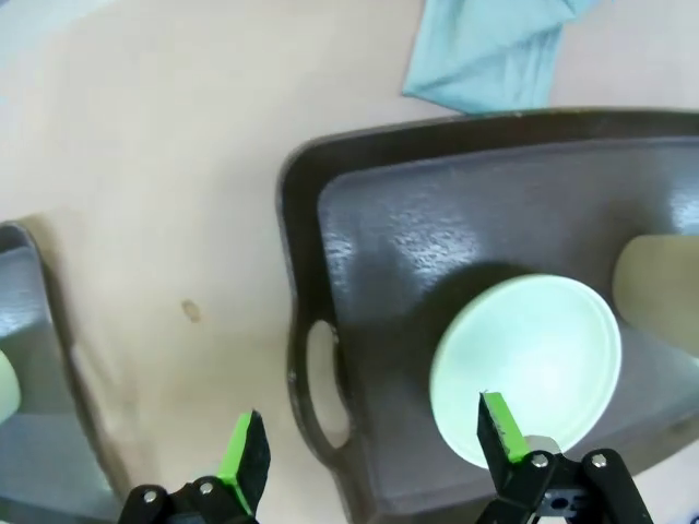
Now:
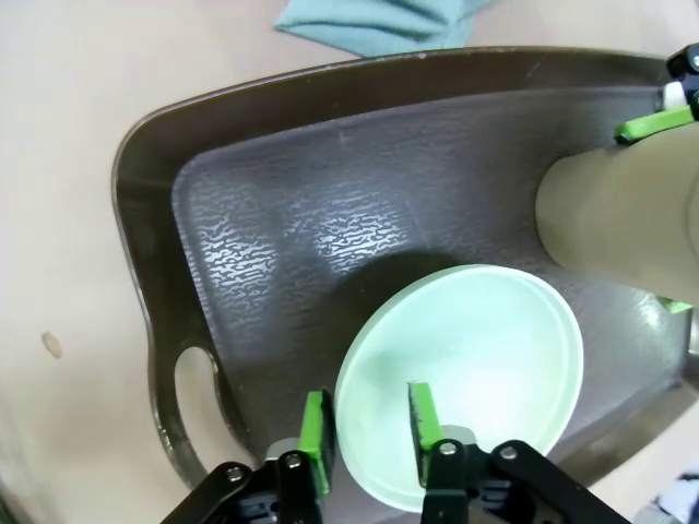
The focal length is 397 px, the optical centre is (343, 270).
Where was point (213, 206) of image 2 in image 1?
[348, 215]
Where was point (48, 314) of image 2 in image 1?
[195, 285]
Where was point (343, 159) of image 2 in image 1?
[452, 187]
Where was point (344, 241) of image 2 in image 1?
[447, 251]
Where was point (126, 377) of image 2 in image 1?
[255, 343]
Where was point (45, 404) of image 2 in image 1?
[174, 360]
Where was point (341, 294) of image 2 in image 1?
[440, 293]
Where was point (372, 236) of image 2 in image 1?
[469, 248]
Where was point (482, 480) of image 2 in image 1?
on the gripper
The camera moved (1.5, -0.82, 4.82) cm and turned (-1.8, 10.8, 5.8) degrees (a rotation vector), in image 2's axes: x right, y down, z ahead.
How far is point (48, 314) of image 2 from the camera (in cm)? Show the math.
In image 1: (195, 285)
Lens distortion: too large to triangulate
Depth by eye ≈ 14.9 cm
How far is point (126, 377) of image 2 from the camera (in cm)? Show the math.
In image 1: (255, 343)
Lens distortion: too large to triangulate
Depth by eye ≈ 16.5 cm
